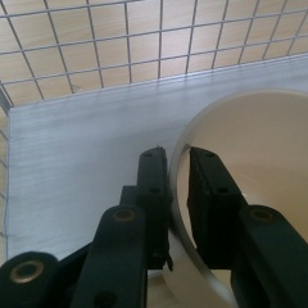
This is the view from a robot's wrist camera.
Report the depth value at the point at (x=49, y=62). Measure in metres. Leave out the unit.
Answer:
0.279
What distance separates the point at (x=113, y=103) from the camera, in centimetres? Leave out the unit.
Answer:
23.0
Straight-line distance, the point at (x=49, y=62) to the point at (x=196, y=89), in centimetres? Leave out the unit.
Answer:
15.2
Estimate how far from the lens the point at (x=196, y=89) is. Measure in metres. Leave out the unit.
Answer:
0.241
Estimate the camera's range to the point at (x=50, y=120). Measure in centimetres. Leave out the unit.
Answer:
21.9
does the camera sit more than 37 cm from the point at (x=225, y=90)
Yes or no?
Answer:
no
